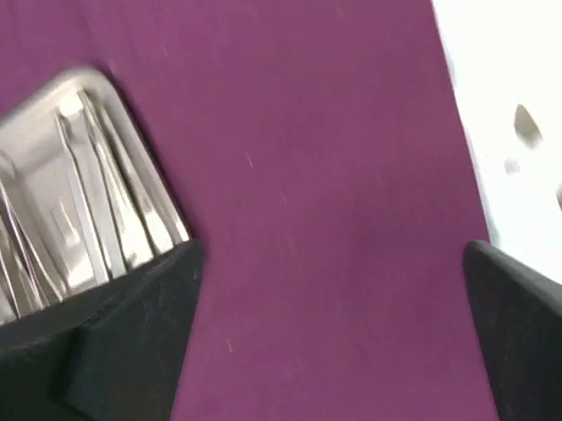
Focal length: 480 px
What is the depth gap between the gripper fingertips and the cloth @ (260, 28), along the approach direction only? 17.1 centimeters
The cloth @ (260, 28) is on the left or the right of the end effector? left
